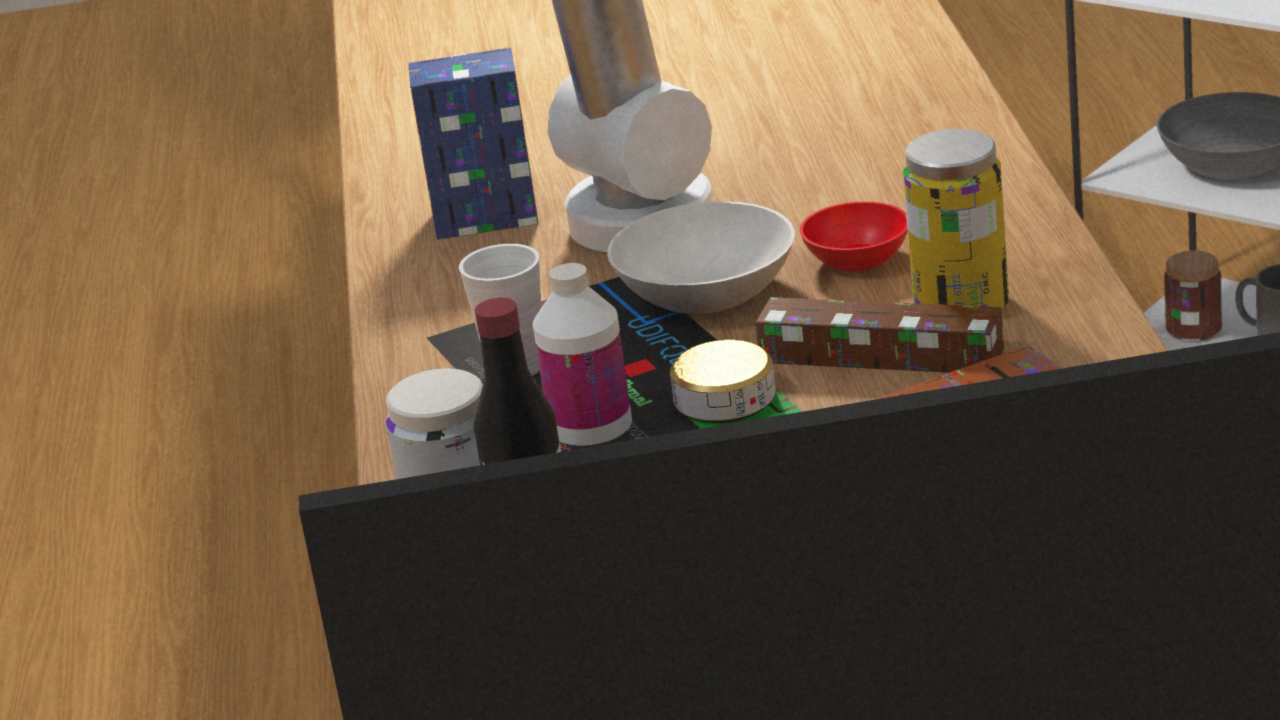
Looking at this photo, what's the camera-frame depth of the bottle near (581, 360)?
~7.0ft
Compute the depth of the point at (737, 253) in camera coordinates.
~7.9ft
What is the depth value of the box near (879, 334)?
~7.2ft
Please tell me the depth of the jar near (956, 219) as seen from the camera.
~7.3ft
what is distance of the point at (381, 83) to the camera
~9.6ft
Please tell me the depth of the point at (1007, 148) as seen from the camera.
~8.4ft
